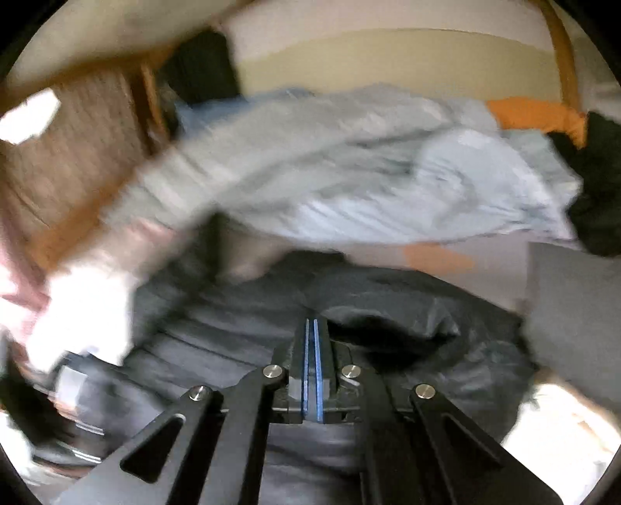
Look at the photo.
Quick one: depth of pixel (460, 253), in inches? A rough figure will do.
13

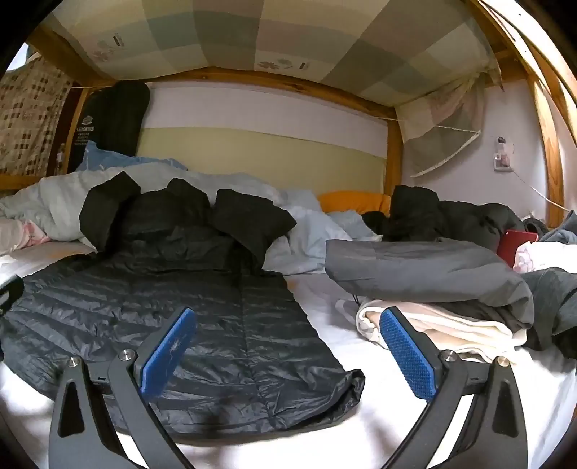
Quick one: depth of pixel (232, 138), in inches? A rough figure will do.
39

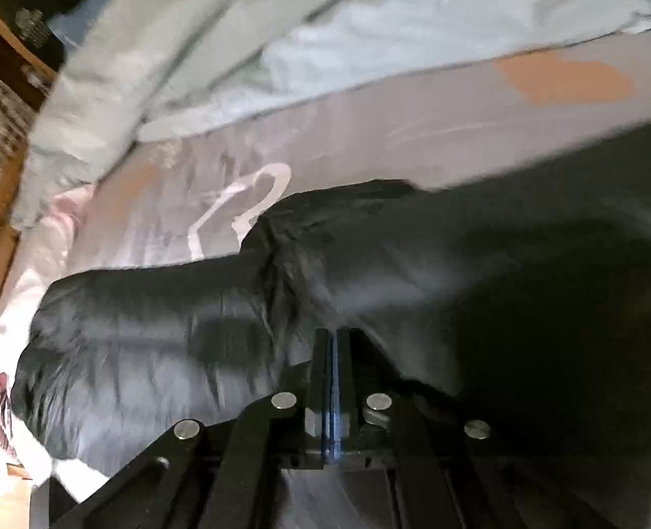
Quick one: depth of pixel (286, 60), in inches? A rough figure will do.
12

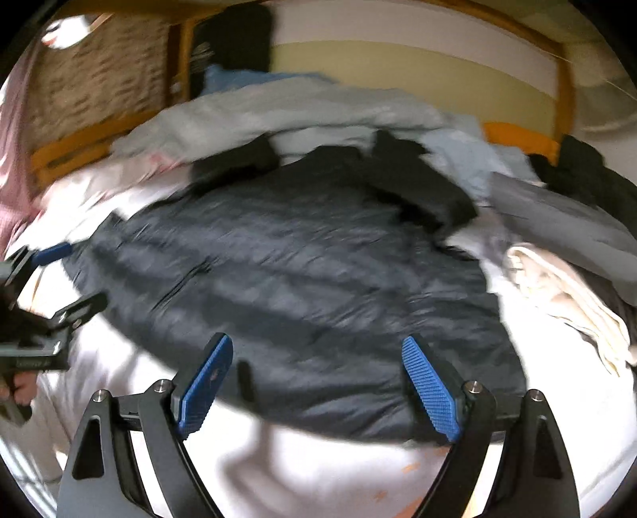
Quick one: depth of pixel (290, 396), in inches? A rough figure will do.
5

